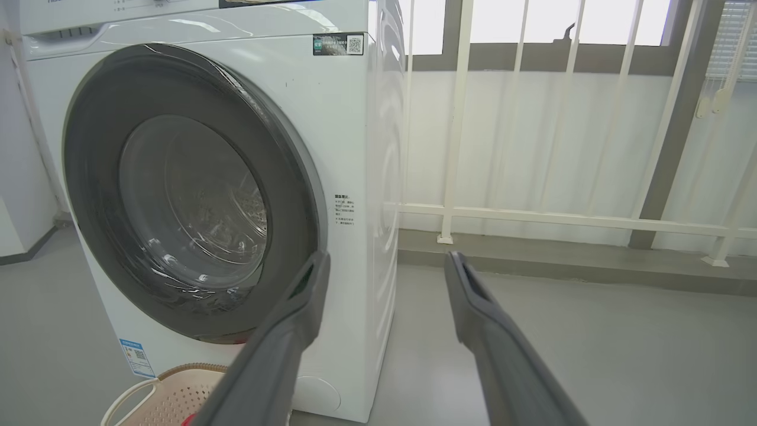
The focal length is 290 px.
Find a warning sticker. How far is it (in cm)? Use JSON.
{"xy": [343, 203], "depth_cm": 42.0}
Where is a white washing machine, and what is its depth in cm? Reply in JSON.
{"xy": [219, 104], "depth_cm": 38.1}
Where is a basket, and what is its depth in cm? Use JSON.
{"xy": [182, 386], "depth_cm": 55.0}
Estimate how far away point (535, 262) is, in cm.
114.9
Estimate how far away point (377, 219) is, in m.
0.49
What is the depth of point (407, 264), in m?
1.21
